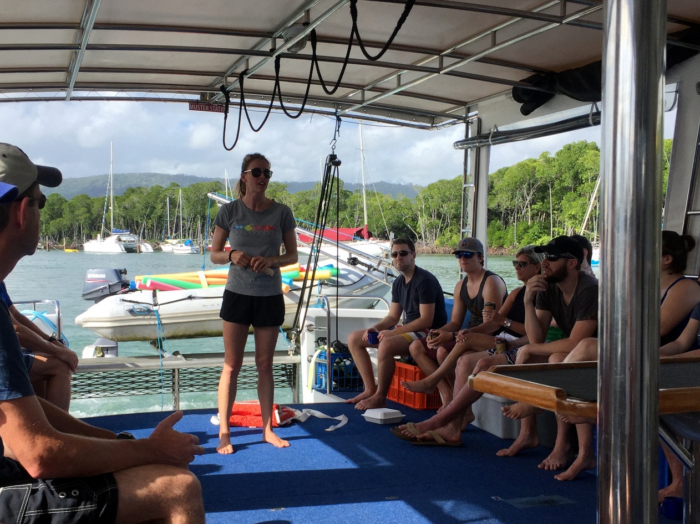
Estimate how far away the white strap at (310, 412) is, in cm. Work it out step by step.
Edge pixels: (291, 408), (347, 417)
True size ≈ 38.5 cm
Apparent size = √((347 - 291)² + (417 - 408)²) = 57 px
Focal length ≈ 670 px
Distance = focal length × true size / apparent size = 670 × 38.5 / 57 = 452.5 cm
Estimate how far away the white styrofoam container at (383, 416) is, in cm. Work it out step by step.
Edge pixels: (364, 418), (404, 414)
True size ≈ 26.4 cm
Apparent size = √((404 - 364)² + (418 - 414)²) = 40 px
Distance = focal length × true size / apparent size = 670 × 26.4 / 40 = 442.2 cm
